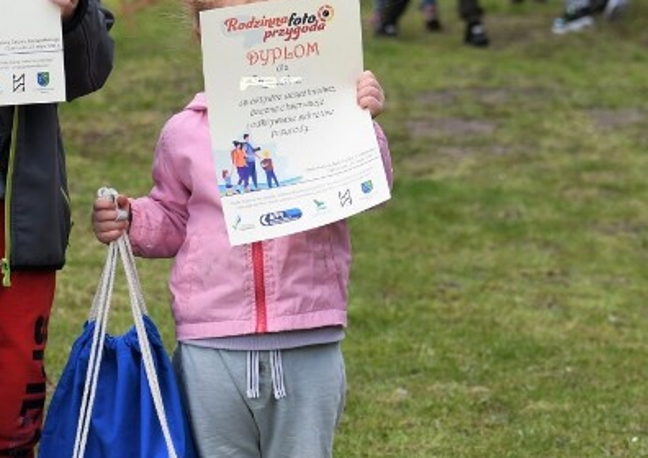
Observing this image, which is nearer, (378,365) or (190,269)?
(190,269)

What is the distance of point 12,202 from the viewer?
3557 mm

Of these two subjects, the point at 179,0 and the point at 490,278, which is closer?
the point at 179,0

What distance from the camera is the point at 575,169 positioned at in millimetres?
9333

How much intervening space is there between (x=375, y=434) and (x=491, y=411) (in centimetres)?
46

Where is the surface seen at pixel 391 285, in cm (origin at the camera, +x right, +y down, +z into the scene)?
(26, 21, 731)

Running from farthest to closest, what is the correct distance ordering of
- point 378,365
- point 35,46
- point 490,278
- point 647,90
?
point 647,90 → point 490,278 → point 378,365 → point 35,46

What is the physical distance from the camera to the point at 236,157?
3.57 m

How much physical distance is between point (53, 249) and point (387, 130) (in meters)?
6.39

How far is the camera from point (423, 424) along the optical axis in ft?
18.4

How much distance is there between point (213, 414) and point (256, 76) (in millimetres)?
644

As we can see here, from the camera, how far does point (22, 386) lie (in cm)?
364

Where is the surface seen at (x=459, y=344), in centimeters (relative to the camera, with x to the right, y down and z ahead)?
(45, 39, 649)

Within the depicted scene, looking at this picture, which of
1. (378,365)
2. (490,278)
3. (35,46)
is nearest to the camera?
(35,46)

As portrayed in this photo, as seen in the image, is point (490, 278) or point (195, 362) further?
point (490, 278)

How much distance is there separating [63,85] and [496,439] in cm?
237

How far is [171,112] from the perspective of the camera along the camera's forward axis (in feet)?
33.8

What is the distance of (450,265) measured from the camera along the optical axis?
762cm

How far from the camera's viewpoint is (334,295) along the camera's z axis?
143 inches

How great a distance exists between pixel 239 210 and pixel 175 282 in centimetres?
24

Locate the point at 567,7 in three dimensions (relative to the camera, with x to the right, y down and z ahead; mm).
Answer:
(1639, -1495, 12937)

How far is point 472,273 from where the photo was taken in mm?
7509

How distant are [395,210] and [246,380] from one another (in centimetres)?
495
